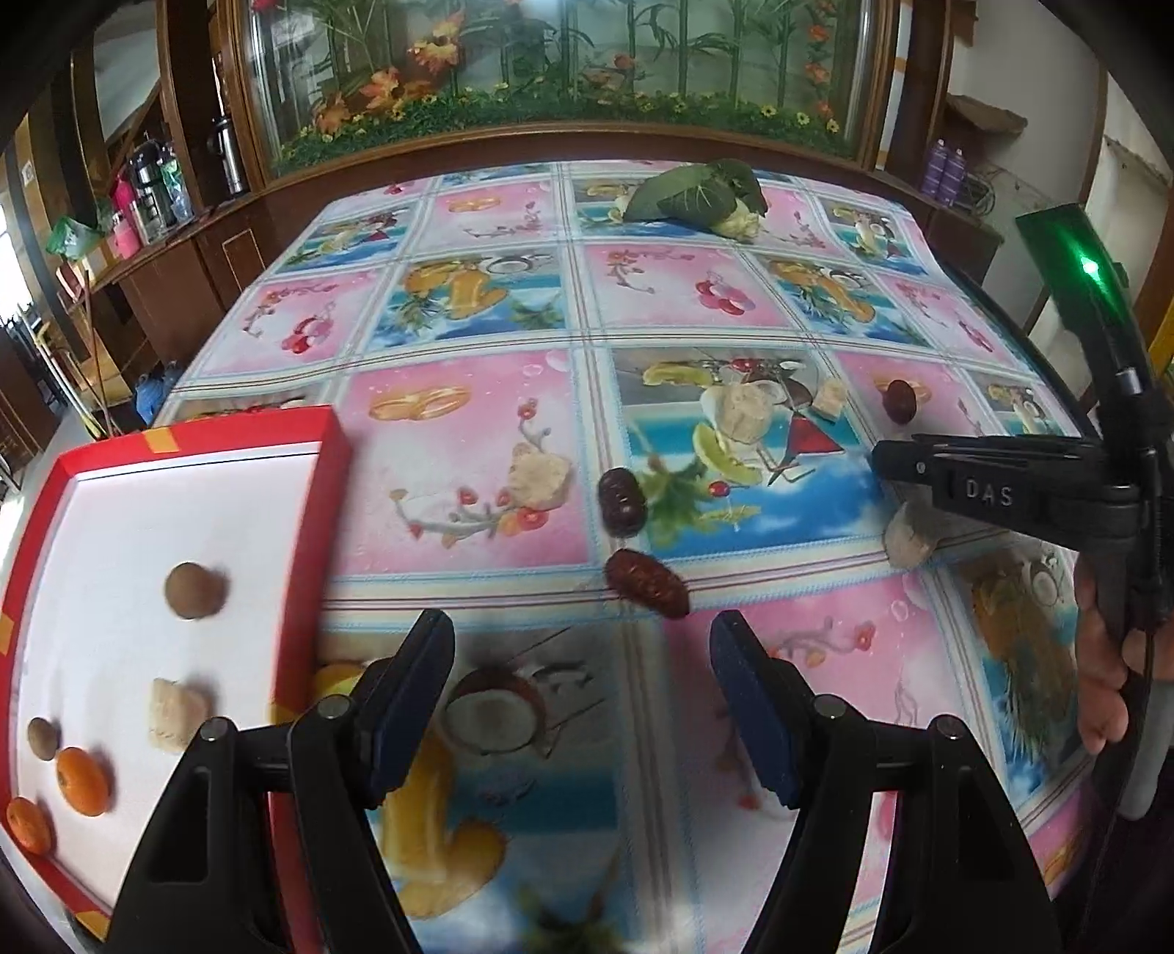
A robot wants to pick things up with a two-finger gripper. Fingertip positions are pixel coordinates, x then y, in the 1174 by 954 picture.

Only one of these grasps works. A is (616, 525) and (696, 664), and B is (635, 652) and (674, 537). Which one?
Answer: B

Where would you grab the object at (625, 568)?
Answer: [[624, 632], [668, 549]]

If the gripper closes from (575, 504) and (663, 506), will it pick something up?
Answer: Yes

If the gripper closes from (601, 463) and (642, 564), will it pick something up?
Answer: No

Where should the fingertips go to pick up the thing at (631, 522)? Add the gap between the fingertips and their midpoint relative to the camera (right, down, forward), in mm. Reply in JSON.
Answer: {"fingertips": [[572, 514], [667, 506]], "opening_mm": 38, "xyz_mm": [15, 5, 174]}

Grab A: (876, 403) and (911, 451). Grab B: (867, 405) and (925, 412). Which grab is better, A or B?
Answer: B

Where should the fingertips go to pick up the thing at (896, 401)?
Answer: [[872, 401], [920, 413]]

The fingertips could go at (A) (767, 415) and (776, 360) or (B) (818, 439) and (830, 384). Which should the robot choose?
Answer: B

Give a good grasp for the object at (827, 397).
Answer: [[795, 392], [856, 428]]

